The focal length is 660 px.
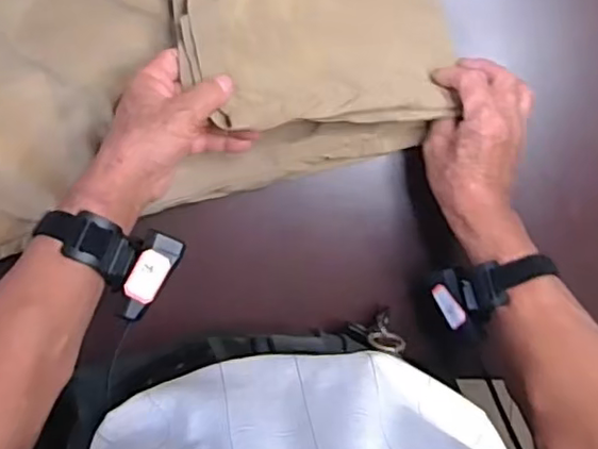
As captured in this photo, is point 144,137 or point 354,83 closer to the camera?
point 144,137

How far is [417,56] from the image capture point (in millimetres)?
601

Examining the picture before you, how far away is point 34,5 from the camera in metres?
0.56

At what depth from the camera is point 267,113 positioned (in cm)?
55.0

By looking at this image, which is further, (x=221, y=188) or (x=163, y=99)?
(x=221, y=188)

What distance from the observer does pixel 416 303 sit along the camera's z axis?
25.97 inches

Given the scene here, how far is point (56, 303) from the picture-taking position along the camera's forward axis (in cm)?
45.0

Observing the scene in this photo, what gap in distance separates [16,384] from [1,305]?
0.05 meters

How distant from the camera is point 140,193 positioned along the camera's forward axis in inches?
19.79

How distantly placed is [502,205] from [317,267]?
0.604 ft

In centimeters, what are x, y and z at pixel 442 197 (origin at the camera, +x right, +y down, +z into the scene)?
(12.3, -2.4, 57.6)

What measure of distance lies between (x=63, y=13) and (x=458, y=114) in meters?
0.36

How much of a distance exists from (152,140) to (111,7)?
0.535 feet

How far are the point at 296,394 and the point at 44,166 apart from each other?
1.106 ft

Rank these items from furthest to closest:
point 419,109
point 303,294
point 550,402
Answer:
point 303,294
point 419,109
point 550,402

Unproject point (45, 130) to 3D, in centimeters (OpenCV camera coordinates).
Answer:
(-22.9, -8.5, 58.5)

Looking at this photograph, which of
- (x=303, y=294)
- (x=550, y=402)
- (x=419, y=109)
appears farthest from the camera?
(x=303, y=294)

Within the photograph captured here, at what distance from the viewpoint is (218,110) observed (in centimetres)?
53.7

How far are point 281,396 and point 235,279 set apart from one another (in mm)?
248

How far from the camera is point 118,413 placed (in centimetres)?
42.7

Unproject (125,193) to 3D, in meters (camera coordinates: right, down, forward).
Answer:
(-0.130, -0.024, 0.490)

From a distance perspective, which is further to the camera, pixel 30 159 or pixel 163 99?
pixel 30 159

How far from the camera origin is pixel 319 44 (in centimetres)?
57.4
